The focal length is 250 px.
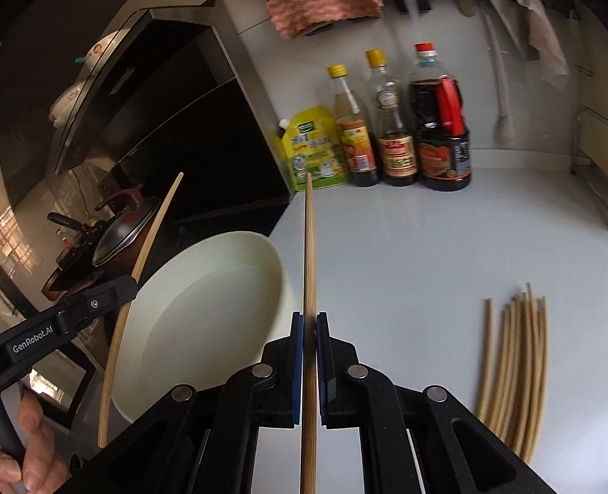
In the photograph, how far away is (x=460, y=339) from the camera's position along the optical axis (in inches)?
8.15

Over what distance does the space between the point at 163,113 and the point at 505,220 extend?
73.2 centimetres

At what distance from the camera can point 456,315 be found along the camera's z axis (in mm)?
228

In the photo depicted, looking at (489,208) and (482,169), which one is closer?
(489,208)

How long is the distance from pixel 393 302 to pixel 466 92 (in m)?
0.42

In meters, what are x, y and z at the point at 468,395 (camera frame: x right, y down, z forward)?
(0.148, 0.130, 0.162)

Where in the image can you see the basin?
(281, 271)

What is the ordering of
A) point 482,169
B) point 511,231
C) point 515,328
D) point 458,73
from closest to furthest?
point 515,328 → point 511,231 → point 458,73 → point 482,169

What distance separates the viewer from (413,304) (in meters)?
0.26

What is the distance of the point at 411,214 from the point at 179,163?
56.4cm

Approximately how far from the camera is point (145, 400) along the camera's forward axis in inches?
9.55

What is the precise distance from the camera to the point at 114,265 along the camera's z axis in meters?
0.36

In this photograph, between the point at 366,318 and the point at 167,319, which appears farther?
the point at 167,319

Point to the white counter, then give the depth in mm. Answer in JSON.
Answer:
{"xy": [409, 250], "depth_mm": 323}

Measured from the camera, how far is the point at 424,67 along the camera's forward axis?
0.30 metres

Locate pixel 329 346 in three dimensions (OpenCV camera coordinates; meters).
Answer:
(0.010, 0.037, 0.089)

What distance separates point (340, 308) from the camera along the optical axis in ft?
0.97

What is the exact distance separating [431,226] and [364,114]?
0.23 meters

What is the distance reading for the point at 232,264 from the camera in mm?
391
